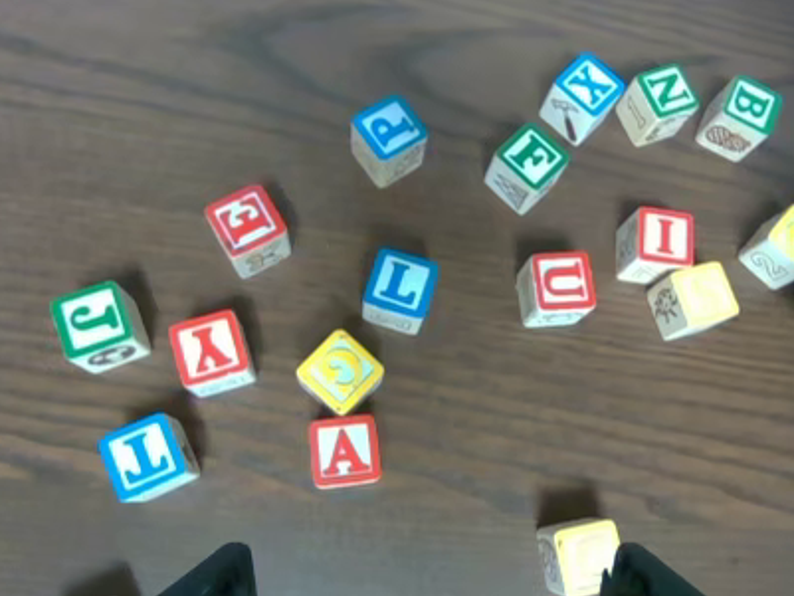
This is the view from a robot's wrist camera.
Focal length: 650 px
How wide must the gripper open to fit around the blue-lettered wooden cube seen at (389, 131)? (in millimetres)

A gripper closing on the blue-lettered wooden cube seen at (389, 131) needs an opening of about 39 millimetres.

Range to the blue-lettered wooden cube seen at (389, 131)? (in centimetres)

Seen from the camera, the blue-lettered wooden cube seen at (389, 131) lies at a depth of 32.8 centimetres.

